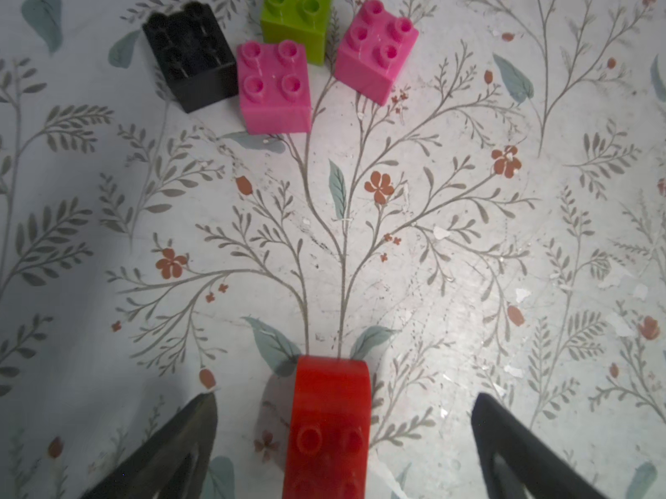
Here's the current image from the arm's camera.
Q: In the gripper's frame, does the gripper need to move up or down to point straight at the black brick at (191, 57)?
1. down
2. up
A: 2
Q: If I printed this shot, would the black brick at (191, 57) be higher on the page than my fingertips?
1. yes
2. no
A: 1
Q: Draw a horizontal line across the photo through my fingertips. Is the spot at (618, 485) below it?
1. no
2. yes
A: 2
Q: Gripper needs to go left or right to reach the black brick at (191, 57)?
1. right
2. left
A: 2
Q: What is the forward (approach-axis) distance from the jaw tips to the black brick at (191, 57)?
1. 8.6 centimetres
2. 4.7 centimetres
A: 1
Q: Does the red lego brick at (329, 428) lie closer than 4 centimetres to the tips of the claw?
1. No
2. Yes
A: 2
